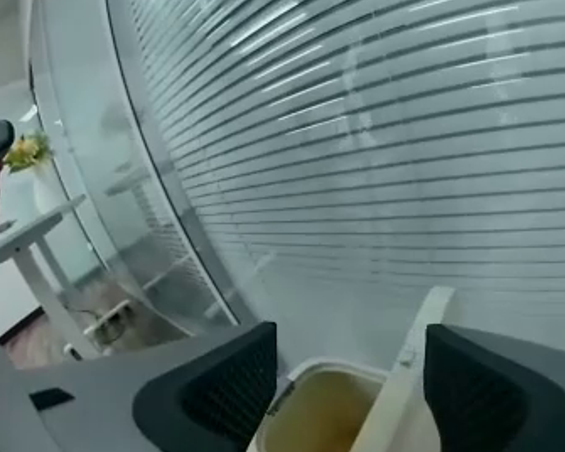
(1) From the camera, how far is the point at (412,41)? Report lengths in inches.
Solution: 6.4
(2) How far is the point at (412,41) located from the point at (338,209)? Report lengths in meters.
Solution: 0.209
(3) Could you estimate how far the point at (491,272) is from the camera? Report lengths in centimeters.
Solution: 21.9
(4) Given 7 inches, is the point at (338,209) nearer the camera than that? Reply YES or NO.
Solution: NO.
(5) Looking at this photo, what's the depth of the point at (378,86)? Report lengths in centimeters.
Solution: 20.3
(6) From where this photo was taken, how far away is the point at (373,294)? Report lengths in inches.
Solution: 14.1
